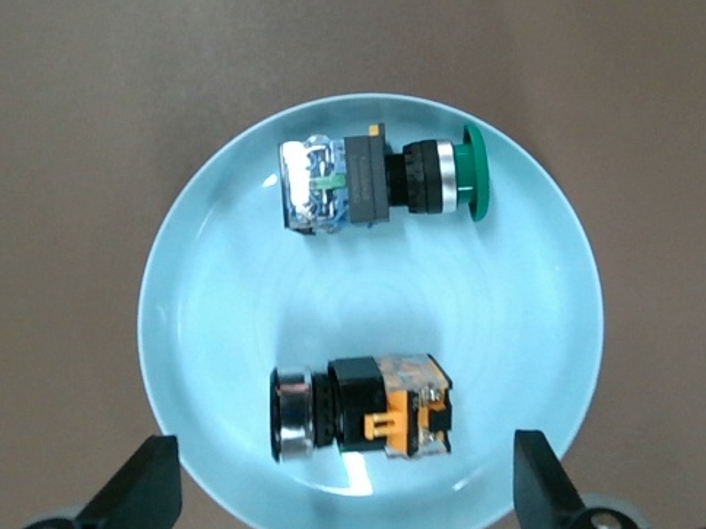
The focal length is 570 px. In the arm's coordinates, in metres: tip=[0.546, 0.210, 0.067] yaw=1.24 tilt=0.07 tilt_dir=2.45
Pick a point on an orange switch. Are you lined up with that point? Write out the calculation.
Orange switch: pixel (366, 408)
Where the gripper would land: (354, 400)
Gap right in the image ≈ 0.004 m
Gap up in the image ≈ -0.004 m
Image right, in the arm's axes = (cos(yaw), sin(yaw)) = (cos(1.24), sin(1.24)) = (0.325, 0.946)
Image up, in the arm's axes = (-sin(yaw), cos(yaw)) = (-0.946, 0.325)
Move = gap right · image right + gap up · image up = 0.004 · (0.325, 0.946) + (-0.004) · (-0.946, 0.325) = (0.005, 0.002) m
Goal = tip + move = (0.546, 0.210) + (0.005, 0.002) = (0.551, 0.212) m
Distance to move = √(0.005² + 0.002²) = 0.005 m
Lined up (within 0.02 m)? 0.005 < 0.02, so yes
